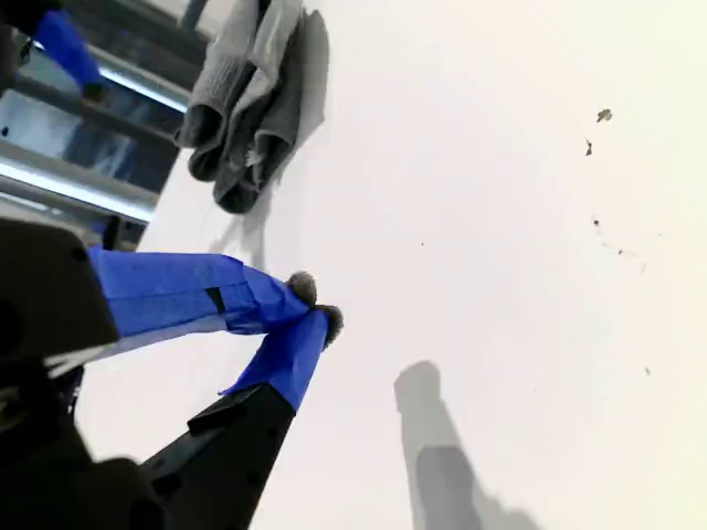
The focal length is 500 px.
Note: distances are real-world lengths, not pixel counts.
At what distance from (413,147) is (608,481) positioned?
126mm

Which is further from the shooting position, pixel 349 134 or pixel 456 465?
pixel 349 134

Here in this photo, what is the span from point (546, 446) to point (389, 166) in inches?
4.74

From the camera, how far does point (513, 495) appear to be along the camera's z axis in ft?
0.374

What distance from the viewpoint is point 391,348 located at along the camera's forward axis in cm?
16.3

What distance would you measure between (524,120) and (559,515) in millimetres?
101

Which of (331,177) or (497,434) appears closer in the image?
(497,434)

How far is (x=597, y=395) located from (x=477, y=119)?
3.67 inches

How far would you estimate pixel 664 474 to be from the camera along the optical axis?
0.091 meters

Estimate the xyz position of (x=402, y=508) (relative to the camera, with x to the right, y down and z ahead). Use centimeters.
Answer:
(1.3, 6.8, 14.0)

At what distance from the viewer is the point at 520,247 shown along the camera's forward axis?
131 mm

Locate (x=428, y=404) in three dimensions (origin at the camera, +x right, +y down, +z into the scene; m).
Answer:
(0.020, 0.040, 0.143)

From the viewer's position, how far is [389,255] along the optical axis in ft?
0.588

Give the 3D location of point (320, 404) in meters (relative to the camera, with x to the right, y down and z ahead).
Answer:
(-0.014, 0.053, 0.187)

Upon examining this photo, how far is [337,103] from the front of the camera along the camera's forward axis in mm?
255

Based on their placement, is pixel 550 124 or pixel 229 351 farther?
pixel 229 351

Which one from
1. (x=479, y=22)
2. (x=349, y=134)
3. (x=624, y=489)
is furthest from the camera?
(x=349, y=134)

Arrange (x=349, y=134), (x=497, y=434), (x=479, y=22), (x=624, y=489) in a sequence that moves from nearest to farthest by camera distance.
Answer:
(x=624, y=489) → (x=497, y=434) → (x=479, y=22) → (x=349, y=134)

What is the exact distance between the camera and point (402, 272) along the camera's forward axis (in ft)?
0.558

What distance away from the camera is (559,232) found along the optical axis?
123 mm

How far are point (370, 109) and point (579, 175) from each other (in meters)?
0.122

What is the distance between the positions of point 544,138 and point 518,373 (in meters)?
0.063

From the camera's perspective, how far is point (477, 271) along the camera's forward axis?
14.2 cm
